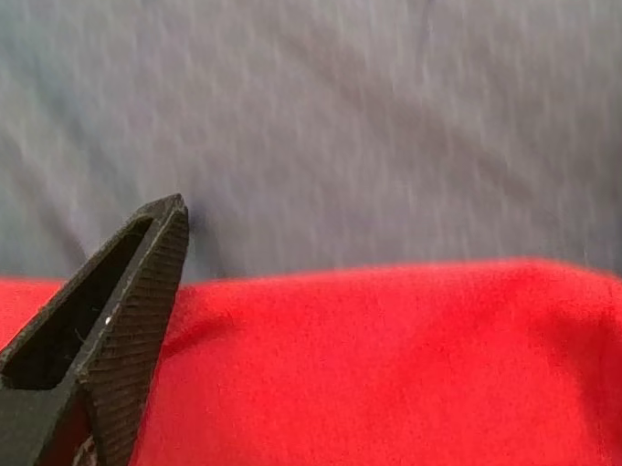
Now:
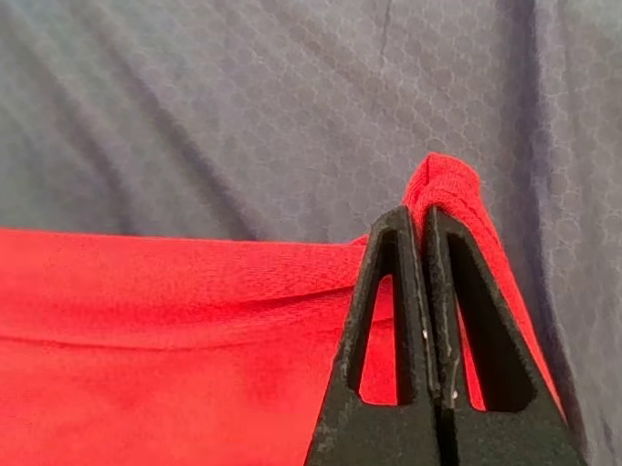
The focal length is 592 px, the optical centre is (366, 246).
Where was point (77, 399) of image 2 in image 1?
out of view
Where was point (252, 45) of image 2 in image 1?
[186, 40]
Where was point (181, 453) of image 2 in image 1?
out of view
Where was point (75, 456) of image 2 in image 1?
out of view
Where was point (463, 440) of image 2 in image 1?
on the gripper
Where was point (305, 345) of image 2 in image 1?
out of view
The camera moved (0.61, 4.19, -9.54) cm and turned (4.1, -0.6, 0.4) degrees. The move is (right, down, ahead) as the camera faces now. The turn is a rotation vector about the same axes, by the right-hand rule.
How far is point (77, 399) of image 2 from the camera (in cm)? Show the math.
In image 1: out of view, so can't triangulate
Depth ≈ 18.0 cm
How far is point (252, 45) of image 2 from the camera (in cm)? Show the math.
In image 1: (186, 40)
Lens distortion: small
With the camera's turn undone = (186, 40) rotated by (-4.1, 0.6, -0.4) degrees = (195, 88)
Disparity in x = 195 - 252 = -57 px
Pixels from centre = 195 - 366 = -171 px
Depth = (focal length × move right - pixels from centre × move ahead) / disparity = (592 × 0.61 - (-171) × (-9.54)) / (-57) = (361.12 - 1631.34) / (-57) = -1270.22 / (-57) = 22.3 cm
